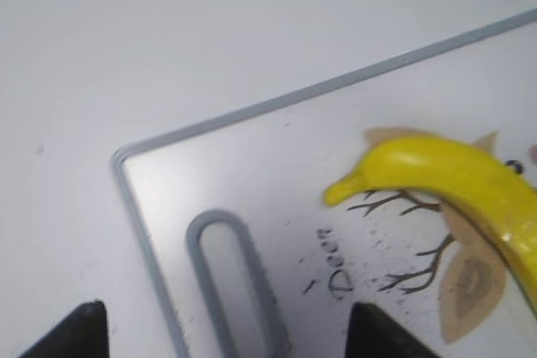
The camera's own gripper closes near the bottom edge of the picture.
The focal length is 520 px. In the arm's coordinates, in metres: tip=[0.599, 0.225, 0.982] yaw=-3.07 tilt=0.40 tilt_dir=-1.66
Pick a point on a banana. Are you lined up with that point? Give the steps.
Banana: pixel (469, 193)
Where the gripper would land: (199, 266)
Offset right in the picture ≈ 0.154 m
Offset up in the picture ≈ 0.046 m
Picture right, in the arm's axes = (cos(yaw), sin(yaw)) = (cos(-3.07), sin(-3.07)) = (-0.997, -0.072)
Picture up, in the arm's axes = (-sin(yaw), cos(yaw)) = (0.072, -0.997)
Move = offset right × picture right + offset up × picture up = 0.154 × (-0.997, -0.072) + 0.046 × (0.072, -0.997) = (-0.150, -0.057) m
New position = tip + move = (0.599, 0.225) + (-0.150, -0.057) = (0.449, 0.168) m
Distance to move = √((-0.150)² + (-0.057)²) = 0.160 m
Lined up (within 0.02 m)? 0.160 ≥ 0.02, so no
